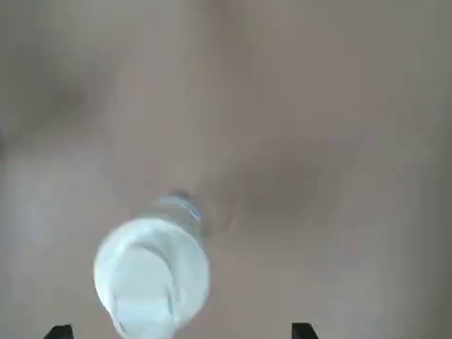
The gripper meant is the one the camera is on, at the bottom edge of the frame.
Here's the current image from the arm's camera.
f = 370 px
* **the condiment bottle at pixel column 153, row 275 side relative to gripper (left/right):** Left.
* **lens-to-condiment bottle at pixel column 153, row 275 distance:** 218 millimeters.
